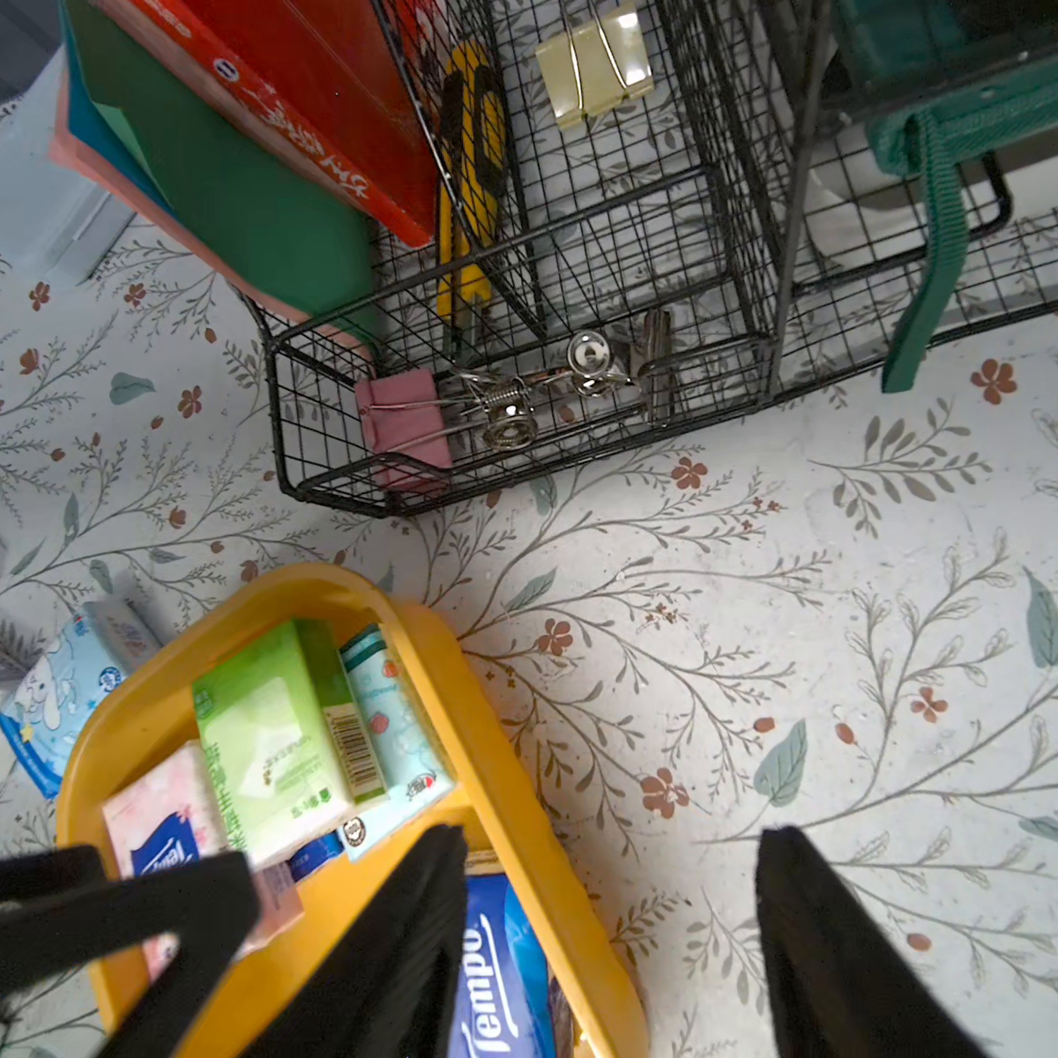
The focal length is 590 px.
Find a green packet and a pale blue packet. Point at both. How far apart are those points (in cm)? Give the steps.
Green packet: pixel (287, 747), depth ≈ 22.5 cm
Pale blue packet: pixel (106, 644), depth ≈ 29.7 cm
Offset across the image ≈ 13.3 cm
Depth offset = 29.7 − 22.5 = 7.2 cm
Total distance = √(offset across the image² + depth offset²) = √(13.3² + 7.2²) = 15.1 cm
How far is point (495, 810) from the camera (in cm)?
20.2
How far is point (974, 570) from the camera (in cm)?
24.1
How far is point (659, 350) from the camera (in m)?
0.27
